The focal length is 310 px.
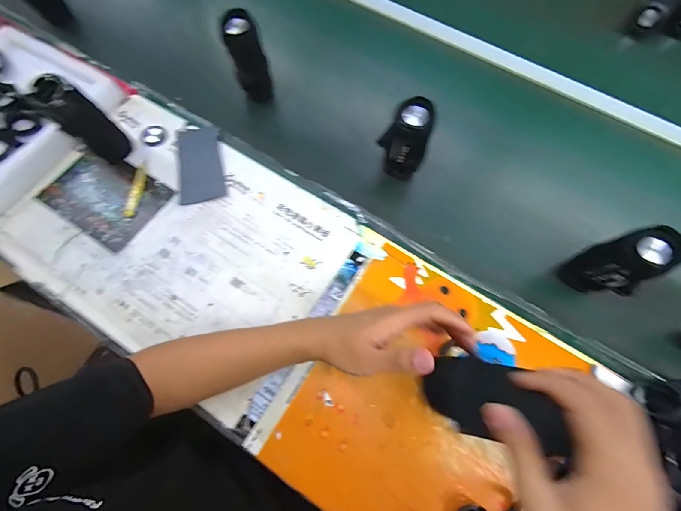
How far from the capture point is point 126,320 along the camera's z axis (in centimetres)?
47.7

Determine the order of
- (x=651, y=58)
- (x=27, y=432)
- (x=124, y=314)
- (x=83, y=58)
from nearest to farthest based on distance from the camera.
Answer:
(x=27, y=432) < (x=124, y=314) < (x=83, y=58) < (x=651, y=58)

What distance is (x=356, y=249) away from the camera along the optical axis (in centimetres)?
52.0

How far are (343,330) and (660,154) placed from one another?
0.912 meters

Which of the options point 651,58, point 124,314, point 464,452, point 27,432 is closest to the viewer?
point 27,432

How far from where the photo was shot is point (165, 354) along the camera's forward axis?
371 mm

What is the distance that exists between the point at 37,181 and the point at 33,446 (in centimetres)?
46.0

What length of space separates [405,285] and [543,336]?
0.735 feet

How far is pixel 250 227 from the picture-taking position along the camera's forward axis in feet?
1.773

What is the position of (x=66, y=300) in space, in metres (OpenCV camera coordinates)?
(-0.428, 0.071, 0.482)

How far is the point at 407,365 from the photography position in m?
0.288

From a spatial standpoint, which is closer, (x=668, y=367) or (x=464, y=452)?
(x=464, y=452)

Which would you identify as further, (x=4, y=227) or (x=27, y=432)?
(x=4, y=227)

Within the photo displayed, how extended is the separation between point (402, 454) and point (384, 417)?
0.051 m

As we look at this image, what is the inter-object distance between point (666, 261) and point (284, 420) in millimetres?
543

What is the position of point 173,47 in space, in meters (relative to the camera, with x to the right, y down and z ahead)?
(-0.610, -0.763, 1.129)

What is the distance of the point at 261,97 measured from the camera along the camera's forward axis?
66.0cm

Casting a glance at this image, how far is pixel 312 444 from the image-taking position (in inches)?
16.55

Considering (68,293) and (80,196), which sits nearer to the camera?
(68,293)

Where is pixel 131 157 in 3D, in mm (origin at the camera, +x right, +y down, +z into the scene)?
(-389, -181, 573)

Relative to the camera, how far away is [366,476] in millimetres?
414

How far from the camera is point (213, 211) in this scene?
0.542m

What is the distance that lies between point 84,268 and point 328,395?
446 millimetres
